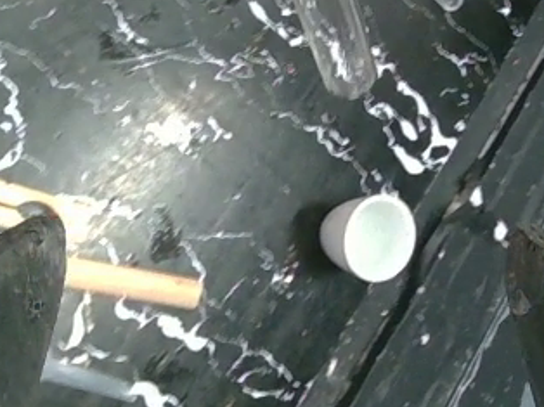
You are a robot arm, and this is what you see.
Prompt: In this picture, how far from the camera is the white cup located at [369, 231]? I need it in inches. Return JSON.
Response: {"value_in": 15.4}

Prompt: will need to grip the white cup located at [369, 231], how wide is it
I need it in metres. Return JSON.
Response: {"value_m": 0.048}

